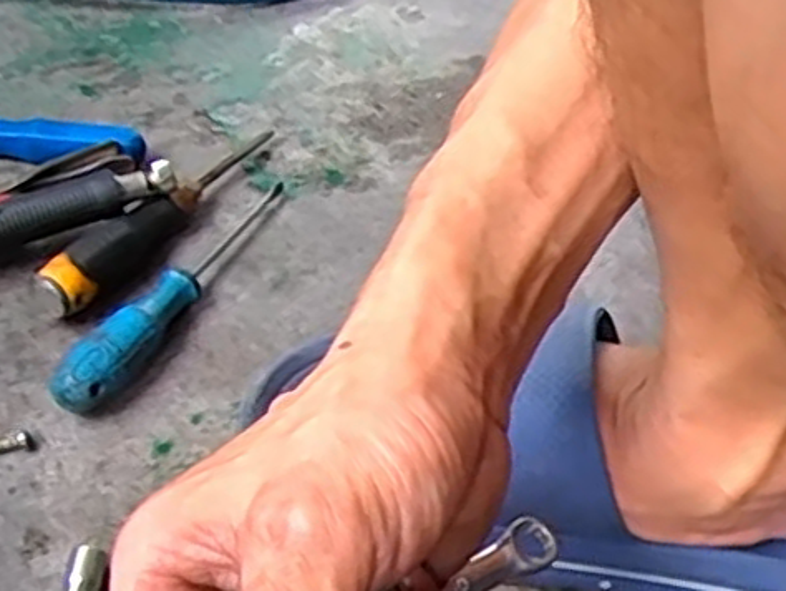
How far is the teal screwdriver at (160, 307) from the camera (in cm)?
51.6
